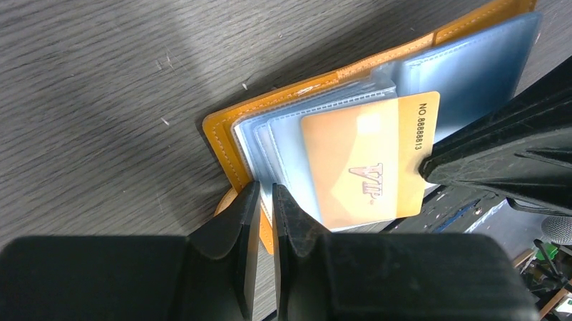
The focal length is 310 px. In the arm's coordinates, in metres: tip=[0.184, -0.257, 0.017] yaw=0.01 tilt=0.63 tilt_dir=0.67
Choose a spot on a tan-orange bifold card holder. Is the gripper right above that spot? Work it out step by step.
Tan-orange bifold card holder: pixel (516, 3)
Going straight down, the gripper lands at: (255, 181)
Error right in the image ≈ 0.090 m
Error up in the image ≈ 0.081 m
Image right, in the arm's axes = (cos(yaw), sin(yaw)) = (cos(0.01), sin(0.01)) = (1.000, 0.010)
Image up, in the arm's axes = (-sin(yaw), cos(yaw)) = (-0.010, 1.000)
Move = error right × image right + error up × image up = 0.090 × (1.000, 0.010) + 0.081 × (-0.010, 1.000) = (0.089, 0.082) m
Target = tip + move = (0.184, -0.257) + (0.089, 0.082) = (0.273, -0.175) m
Distance to move = √(0.089² + 0.082²) = 0.121 m
Lined up (within 0.02 m)? 0.121 ≥ 0.02, so no
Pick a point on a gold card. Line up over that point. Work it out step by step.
Gold card: pixel (369, 139)
Going straight down, the gripper lands at: (255, 181)
Error right in the image ≈ 0.035 m
Error up in the image ≈ 0.030 m
Image right, in the arm's axes = (cos(yaw), sin(yaw)) = (cos(0.01), sin(0.01)) = (1.000, 0.010)
Image up, in the arm's axes = (-sin(yaw), cos(yaw)) = (-0.010, 1.000)
Move = error right × image right + error up × image up = 0.035 × (1.000, 0.010) + 0.030 × (-0.010, 1.000) = (0.035, 0.030) m
Target = tip + move = (0.184, -0.257) + (0.035, 0.030) = (0.219, -0.227) m
Distance to move = √(0.035² + 0.030²) = 0.046 m
Lined up before the move (within 0.02 m)? 0.046 ≥ 0.02, so no
